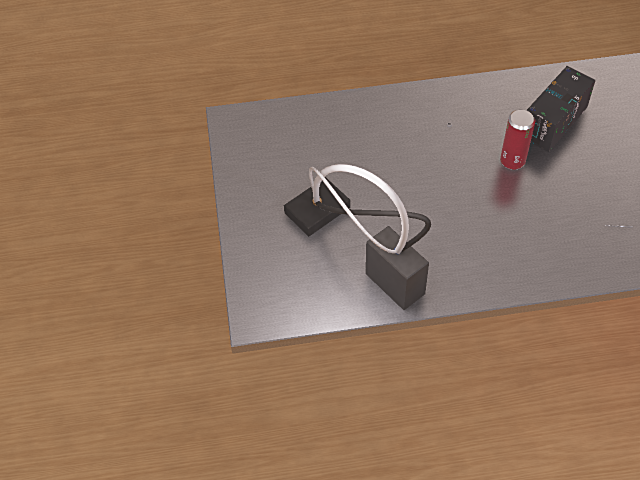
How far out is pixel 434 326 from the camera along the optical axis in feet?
8.38

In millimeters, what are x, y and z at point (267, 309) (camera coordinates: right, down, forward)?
(-100, 132, 1821)

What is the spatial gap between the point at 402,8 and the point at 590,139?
4.521 feet

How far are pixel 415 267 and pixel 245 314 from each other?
33.8cm

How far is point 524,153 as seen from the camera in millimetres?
1955

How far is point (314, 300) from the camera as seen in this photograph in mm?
1829

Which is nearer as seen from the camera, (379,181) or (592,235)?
(379,181)

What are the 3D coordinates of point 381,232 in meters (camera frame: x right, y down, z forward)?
(0.114, -0.014, 1.776)

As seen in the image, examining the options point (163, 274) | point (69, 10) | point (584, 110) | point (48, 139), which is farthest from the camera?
point (69, 10)

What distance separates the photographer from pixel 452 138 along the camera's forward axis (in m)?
2.05

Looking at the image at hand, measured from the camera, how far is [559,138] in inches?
80.04

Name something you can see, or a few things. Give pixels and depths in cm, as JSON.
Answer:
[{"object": "box", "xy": [560, 106], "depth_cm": 197.8}]

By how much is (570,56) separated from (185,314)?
1.51 meters

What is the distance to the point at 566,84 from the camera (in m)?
2.01

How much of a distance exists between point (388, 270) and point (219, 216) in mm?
394

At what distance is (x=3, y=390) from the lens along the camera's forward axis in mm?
2479

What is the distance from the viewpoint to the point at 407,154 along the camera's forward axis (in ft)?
6.65

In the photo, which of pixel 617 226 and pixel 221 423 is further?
pixel 221 423
